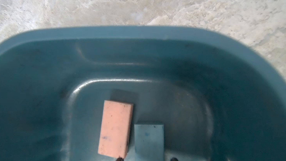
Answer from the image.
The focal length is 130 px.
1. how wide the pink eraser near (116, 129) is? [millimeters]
Close to 25 millimeters.
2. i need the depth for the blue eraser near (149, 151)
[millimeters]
Looks like 109 millimeters.
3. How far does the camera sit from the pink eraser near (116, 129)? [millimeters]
Maybe 113 millimeters.
